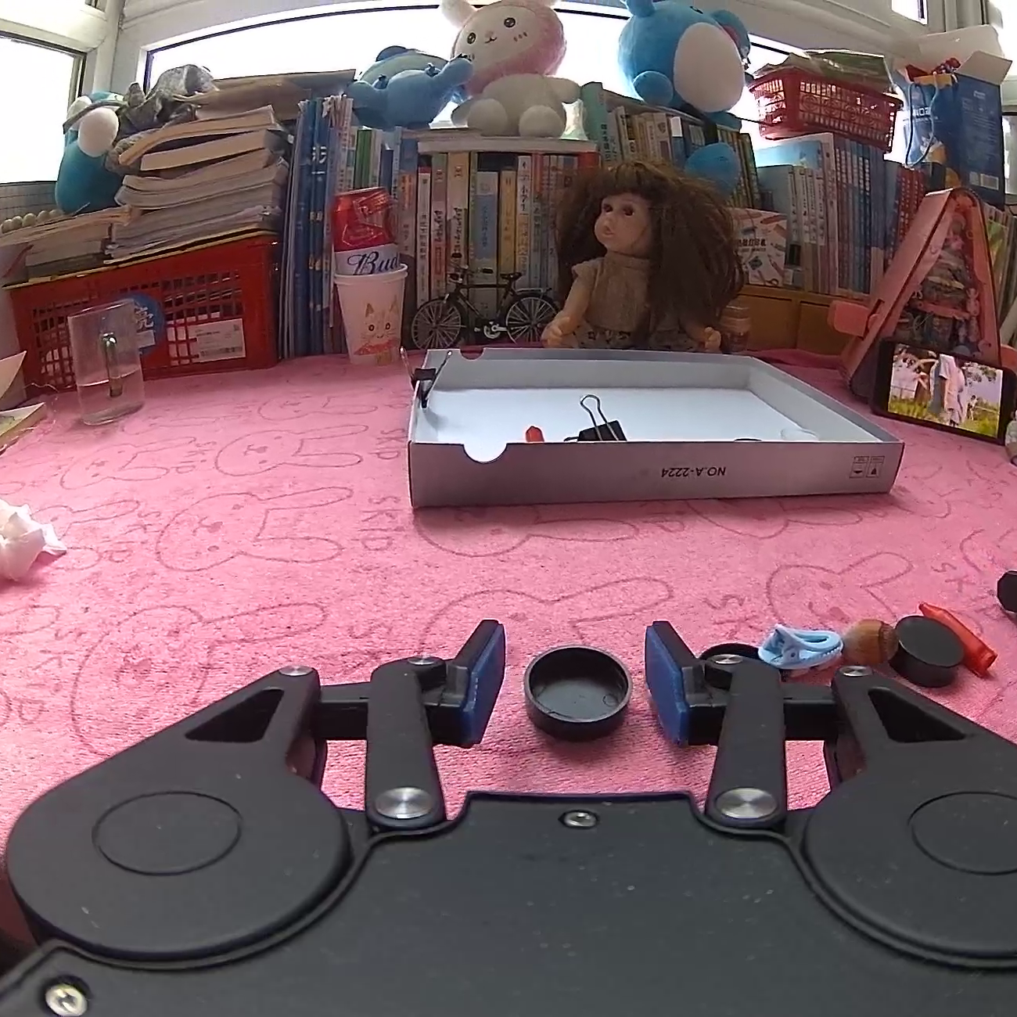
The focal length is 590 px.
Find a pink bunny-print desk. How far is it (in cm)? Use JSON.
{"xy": [191, 564], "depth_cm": 22.8}
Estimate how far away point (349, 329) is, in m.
0.551
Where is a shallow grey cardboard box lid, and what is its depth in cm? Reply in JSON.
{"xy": [662, 478], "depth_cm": 30.8}
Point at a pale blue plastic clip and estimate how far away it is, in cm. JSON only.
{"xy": [801, 646], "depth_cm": 18.8}
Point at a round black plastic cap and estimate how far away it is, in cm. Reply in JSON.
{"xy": [578, 691], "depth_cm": 18.1}
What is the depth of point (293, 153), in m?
0.499
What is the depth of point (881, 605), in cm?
23.8
